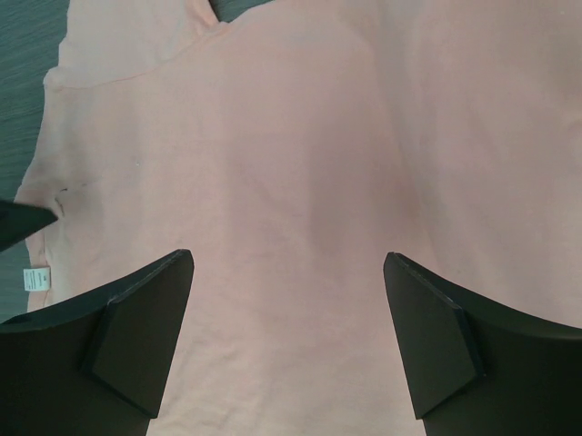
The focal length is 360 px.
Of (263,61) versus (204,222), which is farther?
(204,222)

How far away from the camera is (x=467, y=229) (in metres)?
0.23

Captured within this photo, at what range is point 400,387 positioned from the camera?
0.25 m

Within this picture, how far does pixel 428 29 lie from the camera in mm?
237

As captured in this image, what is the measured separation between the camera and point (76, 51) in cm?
37.3

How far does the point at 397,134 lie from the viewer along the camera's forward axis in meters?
0.25

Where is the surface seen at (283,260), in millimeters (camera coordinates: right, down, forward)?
(-7, 34, 281)

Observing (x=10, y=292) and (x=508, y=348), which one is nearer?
(x=508, y=348)

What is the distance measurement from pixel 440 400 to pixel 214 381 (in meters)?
0.26

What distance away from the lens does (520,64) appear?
21.7cm

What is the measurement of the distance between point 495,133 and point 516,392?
0.20m

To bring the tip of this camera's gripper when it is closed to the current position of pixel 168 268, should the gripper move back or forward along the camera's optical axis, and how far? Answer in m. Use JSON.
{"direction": "back", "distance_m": 0.026}

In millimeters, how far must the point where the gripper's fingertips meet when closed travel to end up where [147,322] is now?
61

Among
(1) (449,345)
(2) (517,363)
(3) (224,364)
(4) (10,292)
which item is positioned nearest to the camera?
(2) (517,363)

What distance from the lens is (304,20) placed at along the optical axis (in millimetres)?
272

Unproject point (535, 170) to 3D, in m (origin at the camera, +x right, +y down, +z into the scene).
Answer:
(0.148, -0.029, 0.214)

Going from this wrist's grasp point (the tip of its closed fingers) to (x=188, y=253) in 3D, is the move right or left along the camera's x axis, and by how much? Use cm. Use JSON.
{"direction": "left", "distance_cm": 4.0}

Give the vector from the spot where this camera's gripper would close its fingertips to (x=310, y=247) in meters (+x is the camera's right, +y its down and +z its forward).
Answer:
(0.017, 0.005, 0.122)

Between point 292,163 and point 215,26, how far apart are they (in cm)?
14.1

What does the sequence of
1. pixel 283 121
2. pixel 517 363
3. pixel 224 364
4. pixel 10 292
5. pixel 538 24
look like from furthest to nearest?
pixel 10 292
pixel 224 364
pixel 283 121
pixel 538 24
pixel 517 363

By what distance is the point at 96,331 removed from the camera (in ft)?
0.26

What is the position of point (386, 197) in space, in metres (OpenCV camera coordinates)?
(0.066, -0.014, 0.249)

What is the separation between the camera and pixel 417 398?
111 millimetres

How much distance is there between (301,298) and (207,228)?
0.10 meters

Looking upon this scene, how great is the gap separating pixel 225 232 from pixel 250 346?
96 millimetres

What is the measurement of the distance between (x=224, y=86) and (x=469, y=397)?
285 millimetres
